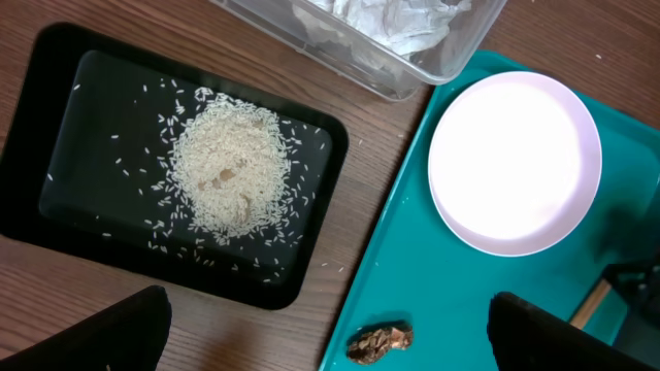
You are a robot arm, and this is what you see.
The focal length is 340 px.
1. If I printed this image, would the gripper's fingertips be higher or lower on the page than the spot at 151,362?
Higher.
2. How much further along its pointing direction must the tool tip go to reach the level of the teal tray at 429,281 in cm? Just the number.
21
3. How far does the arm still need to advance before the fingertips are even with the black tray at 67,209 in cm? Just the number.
20
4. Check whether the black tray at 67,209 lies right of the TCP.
Nope.
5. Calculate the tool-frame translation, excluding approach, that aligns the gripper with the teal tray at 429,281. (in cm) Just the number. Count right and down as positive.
[11, 18]
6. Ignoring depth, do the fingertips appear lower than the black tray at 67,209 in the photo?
Yep.
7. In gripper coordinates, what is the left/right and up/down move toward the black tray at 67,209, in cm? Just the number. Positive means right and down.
[-25, 9]
